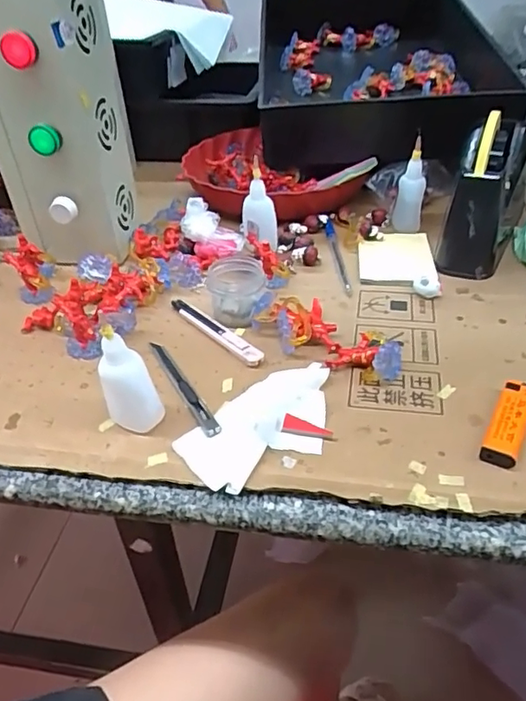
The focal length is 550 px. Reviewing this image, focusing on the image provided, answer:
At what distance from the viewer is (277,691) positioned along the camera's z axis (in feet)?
1.478

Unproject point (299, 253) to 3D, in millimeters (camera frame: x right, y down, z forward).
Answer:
(41, -107, 608)

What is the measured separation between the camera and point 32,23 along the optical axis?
49.2 cm

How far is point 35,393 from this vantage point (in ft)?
1.511

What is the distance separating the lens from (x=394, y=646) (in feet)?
3.310

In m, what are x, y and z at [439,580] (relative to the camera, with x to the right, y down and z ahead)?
(0.346, 0.451, 1.085)

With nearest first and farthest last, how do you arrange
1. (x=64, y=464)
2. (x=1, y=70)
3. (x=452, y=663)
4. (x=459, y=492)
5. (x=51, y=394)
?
(x=459, y=492) → (x=64, y=464) → (x=51, y=394) → (x=1, y=70) → (x=452, y=663)

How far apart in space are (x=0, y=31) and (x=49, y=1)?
5.2 cm

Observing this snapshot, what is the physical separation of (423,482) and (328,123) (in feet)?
1.725

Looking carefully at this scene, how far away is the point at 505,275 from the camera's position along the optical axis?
57.5 cm

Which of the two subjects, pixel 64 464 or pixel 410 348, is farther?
pixel 410 348

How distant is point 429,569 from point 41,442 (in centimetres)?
92.4

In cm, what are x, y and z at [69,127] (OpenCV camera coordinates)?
(-19.2, -22.1, 54.9)

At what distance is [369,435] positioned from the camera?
0.399m

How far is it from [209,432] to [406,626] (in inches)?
32.84

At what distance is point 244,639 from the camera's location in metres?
0.468

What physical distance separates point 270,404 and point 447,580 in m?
0.861

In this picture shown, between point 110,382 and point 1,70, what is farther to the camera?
point 1,70

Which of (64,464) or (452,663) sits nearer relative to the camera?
(64,464)

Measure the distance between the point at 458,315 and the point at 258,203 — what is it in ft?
0.805

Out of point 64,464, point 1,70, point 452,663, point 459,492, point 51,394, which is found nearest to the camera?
point 459,492

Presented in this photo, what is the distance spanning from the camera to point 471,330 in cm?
49.5

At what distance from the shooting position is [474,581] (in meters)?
1.072
